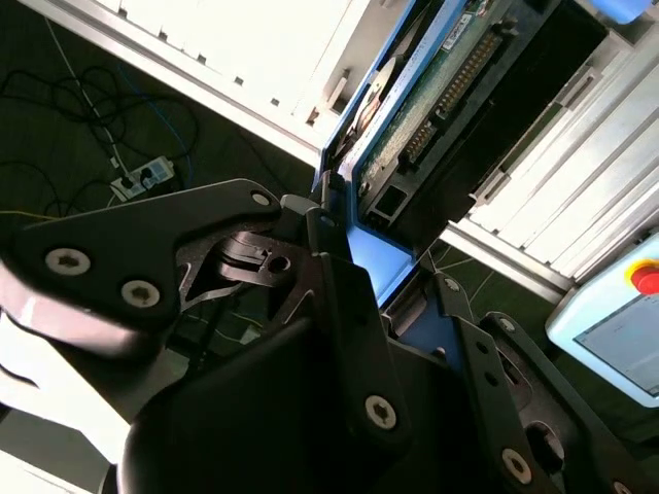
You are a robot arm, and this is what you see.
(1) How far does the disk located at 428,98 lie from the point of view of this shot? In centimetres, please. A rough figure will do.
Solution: 12 centimetres
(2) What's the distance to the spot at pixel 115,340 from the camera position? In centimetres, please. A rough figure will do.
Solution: 7 centimetres
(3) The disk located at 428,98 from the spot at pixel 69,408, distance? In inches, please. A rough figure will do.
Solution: 5 inches
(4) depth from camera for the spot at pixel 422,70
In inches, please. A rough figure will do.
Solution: 5 inches
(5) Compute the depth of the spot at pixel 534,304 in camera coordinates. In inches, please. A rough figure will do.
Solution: 60 inches
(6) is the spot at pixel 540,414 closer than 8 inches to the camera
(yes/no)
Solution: Yes
